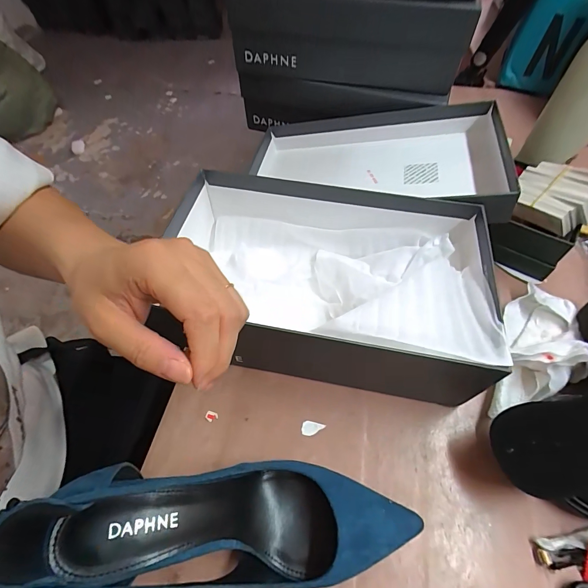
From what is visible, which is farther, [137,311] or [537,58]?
[537,58]

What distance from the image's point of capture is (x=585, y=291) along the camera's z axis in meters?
0.398

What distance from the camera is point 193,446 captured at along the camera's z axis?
0.298m

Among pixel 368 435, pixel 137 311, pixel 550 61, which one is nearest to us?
pixel 137 311

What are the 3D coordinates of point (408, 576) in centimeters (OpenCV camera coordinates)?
(8.4, 20.8, 24.9)

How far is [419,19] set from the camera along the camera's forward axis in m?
0.413

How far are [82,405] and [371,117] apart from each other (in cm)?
51.8

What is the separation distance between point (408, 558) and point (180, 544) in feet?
0.554

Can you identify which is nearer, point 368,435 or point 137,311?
point 137,311

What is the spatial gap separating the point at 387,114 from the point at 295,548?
1.638 feet

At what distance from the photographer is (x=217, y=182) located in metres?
0.372

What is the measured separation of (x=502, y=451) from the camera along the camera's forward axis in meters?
0.255

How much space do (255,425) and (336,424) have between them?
7.4 cm

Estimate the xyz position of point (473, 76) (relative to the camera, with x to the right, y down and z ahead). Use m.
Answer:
(0.355, -0.431, 0.672)

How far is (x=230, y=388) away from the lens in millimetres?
324

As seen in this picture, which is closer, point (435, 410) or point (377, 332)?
point (377, 332)

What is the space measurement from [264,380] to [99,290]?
192 millimetres

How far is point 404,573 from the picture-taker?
0.250 m

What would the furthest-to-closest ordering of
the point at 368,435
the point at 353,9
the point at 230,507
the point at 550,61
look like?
the point at 550,61 → the point at 353,9 → the point at 368,435 → the point at 230,507

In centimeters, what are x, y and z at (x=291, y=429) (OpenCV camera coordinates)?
(-0.2, 12.2, 30.5)

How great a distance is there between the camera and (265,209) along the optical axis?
393mm

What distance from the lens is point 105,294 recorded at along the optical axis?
17.3 centimetres

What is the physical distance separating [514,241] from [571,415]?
195 mm
